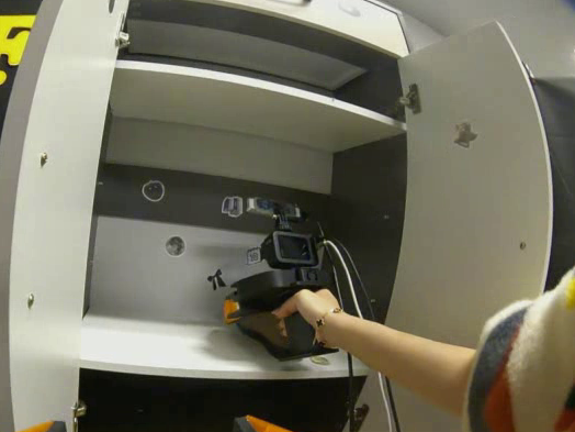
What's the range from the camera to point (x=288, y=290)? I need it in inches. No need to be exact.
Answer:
19
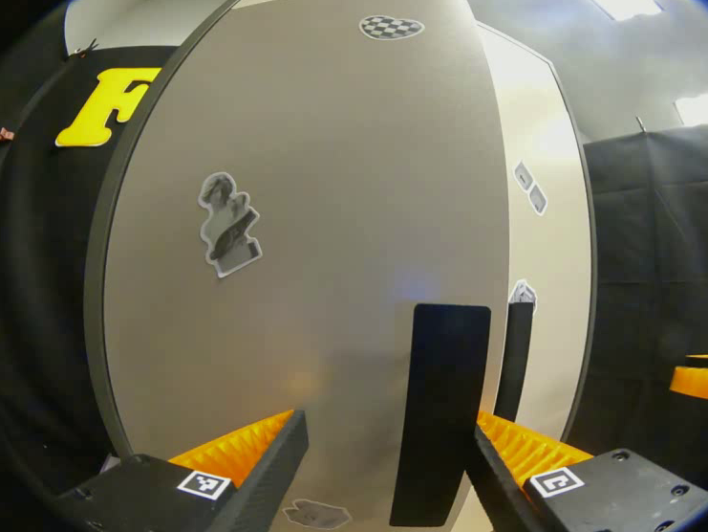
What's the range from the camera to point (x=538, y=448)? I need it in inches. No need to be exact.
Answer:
3
